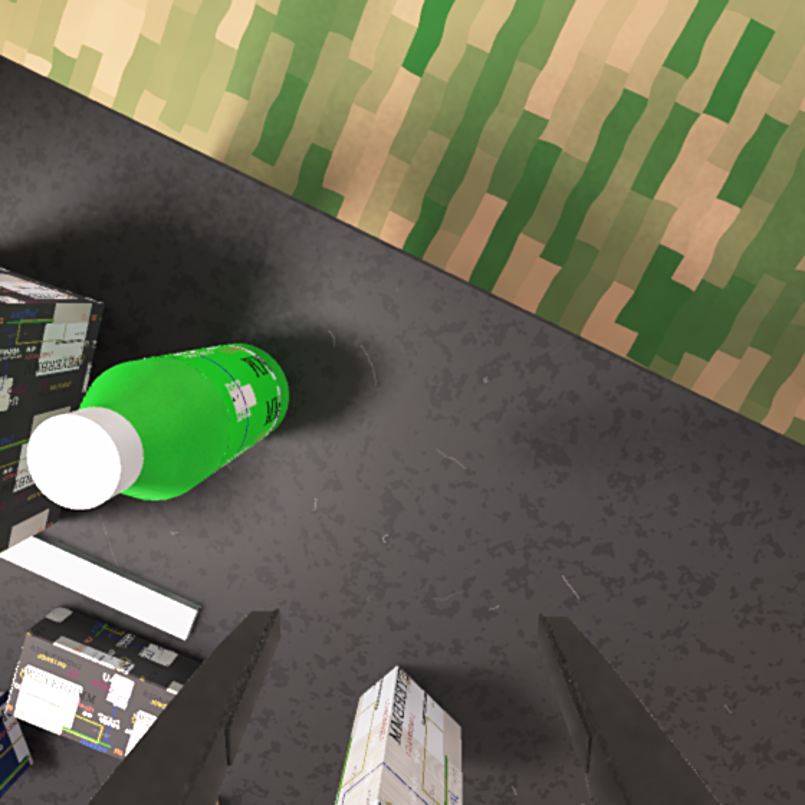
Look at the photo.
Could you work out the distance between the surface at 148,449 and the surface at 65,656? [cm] 20.6 cm.
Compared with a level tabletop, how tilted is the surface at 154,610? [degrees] 0 deg.
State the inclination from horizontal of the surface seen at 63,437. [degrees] 0 deg.
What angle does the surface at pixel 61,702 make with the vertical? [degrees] 90 deg.
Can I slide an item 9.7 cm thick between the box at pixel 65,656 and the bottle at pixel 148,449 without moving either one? Yes.
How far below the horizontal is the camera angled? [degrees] 79 deg.
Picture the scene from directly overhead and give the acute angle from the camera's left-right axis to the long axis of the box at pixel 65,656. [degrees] 21 deg.
